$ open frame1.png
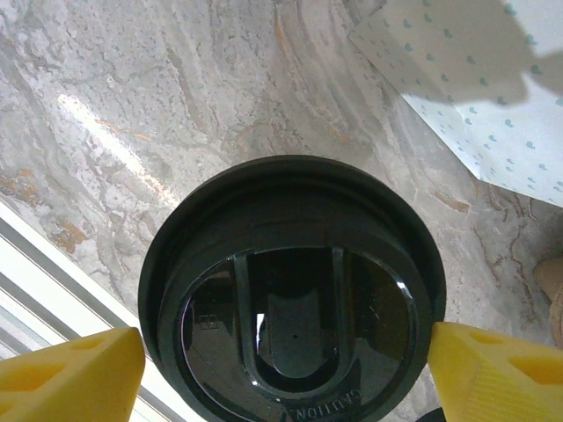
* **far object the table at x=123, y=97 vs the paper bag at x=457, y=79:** table
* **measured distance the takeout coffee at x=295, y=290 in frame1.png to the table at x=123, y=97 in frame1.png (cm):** 16
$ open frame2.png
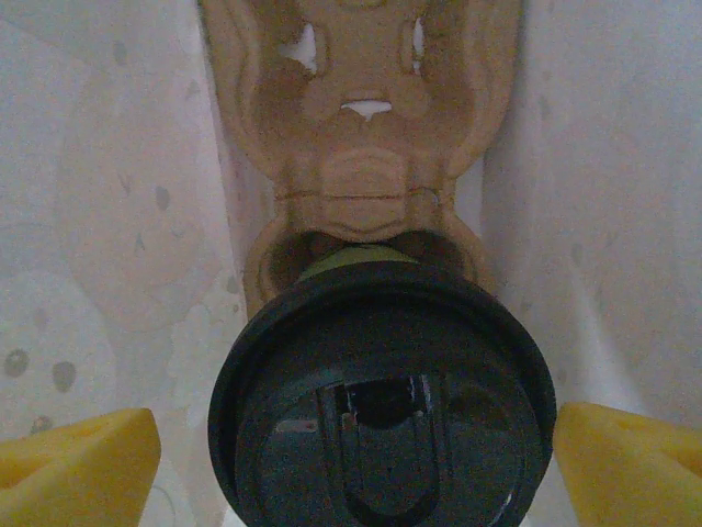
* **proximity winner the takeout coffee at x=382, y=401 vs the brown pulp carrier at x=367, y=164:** takeout coffee
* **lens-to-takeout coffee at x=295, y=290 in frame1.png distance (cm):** 8
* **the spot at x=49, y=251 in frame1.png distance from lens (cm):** 21
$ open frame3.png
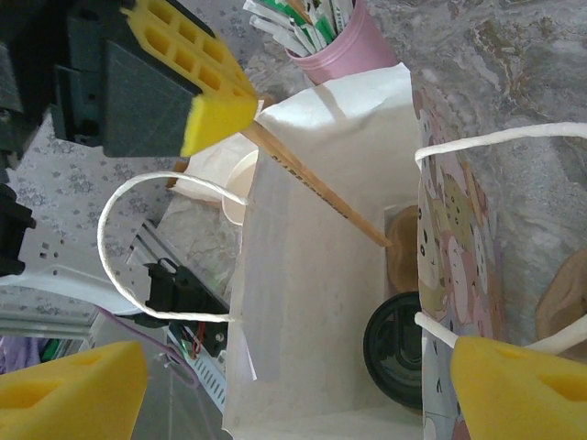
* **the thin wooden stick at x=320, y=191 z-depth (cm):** 24
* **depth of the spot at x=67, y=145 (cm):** 68
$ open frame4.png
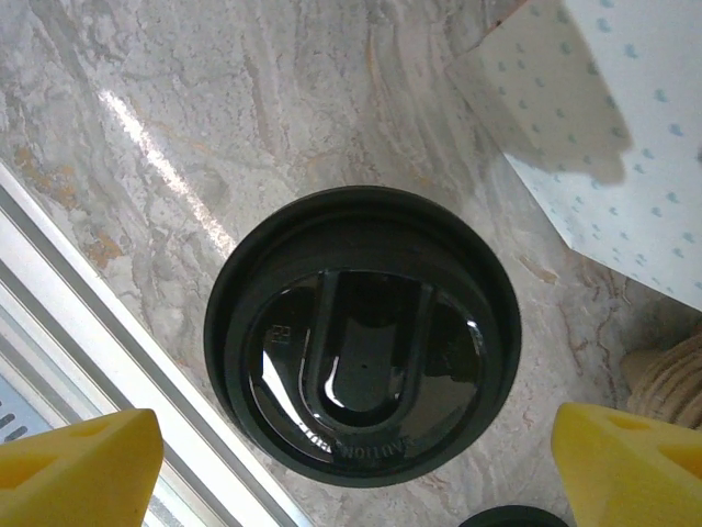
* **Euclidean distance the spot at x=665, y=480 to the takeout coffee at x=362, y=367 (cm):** 6
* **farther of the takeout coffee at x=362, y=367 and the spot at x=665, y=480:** takeout coffee at x=362, y=367
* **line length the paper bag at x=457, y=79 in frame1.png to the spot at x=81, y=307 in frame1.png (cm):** 24
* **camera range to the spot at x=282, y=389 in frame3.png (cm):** 23
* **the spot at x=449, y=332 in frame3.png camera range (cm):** 14
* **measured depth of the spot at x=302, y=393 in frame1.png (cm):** 9
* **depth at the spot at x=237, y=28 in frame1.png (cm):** 18
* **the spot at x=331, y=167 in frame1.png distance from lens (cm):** 9
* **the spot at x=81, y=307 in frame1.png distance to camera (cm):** 22
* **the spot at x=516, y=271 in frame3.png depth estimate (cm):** 37
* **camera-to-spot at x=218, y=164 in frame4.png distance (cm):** 22
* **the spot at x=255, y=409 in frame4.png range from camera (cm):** 11
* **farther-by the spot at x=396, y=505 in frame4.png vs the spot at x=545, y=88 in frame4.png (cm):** 14
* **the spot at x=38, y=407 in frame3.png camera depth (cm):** 6
